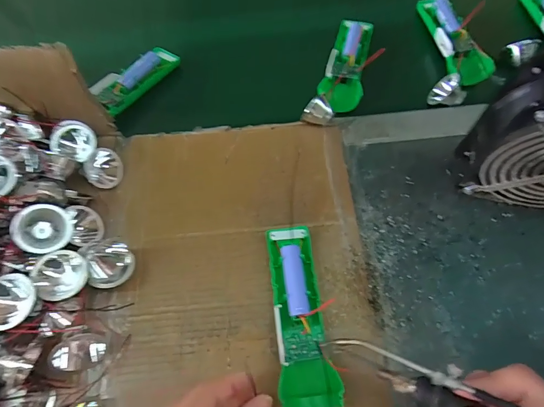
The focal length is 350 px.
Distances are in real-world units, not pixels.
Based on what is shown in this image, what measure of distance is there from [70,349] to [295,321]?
198mm

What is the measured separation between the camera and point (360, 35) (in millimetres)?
440

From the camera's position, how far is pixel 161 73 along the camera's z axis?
0.457 meters

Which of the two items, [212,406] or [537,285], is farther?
[537,285]

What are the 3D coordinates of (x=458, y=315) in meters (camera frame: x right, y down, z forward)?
(0.177, 0.106, 0.327)

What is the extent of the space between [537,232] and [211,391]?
0.346 meters

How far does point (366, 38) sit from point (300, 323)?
1.197 feet

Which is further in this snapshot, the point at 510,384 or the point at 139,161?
the point at 139,161

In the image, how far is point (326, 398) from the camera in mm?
275

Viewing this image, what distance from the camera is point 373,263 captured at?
0.351m

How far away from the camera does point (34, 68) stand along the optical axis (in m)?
0.325

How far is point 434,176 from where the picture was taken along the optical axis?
0.382 m

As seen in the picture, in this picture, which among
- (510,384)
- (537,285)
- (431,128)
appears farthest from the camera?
(431,128)

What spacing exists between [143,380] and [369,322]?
0.215 metres

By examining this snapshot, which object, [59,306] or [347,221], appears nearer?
[59,306]

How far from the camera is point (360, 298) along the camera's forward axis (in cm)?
33.3

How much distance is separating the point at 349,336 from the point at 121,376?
21.0 centimetres

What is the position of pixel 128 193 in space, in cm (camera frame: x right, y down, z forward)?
(-16.1, -1.1, 38.8)

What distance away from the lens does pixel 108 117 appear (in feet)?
1.289

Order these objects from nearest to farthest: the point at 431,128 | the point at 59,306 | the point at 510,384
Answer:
the point at 510,384 < the point at 59,306 < the point at 431,128

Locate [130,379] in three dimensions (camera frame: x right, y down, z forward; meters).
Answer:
(-0.128, 0.159, 0.311)

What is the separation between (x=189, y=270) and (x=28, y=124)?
0.226 meters

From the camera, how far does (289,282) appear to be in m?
0.319
